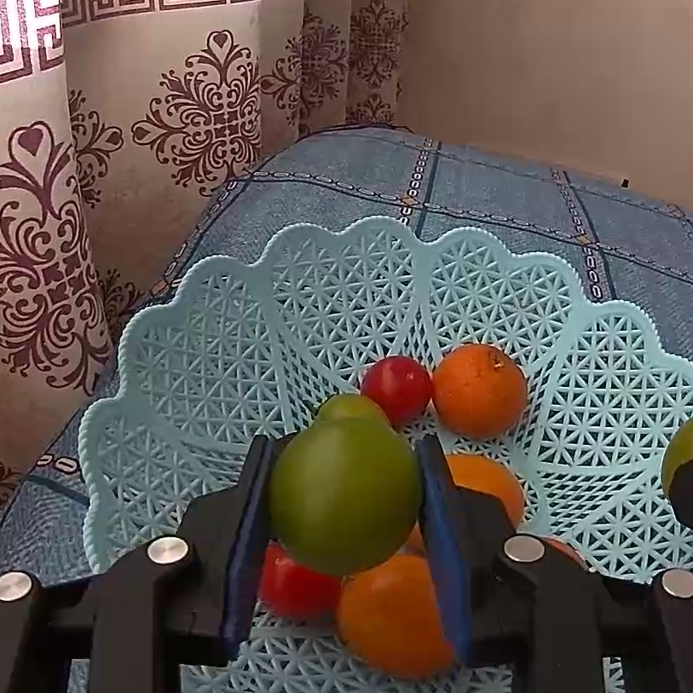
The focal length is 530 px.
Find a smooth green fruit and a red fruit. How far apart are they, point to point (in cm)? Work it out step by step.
Smooth green fruit: at (345, 494), depth ≈ 9.8 cm
Red fruit: at (397, 383), depth ≈ 20.2 cm
Difference across the image ≈ 2.3 cm
Depth difference = 20.2 - 9.8 = 10.4 cm
Straight-line distance = √(difference across the image² + depth difference²) = √(2.3² + 10.4²) = 10.7 cm
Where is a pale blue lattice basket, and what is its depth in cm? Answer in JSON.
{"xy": [241, 356], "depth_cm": 20.6}
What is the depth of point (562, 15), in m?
0.95
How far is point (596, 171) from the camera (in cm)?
115.2
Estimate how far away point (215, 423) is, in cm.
18.8
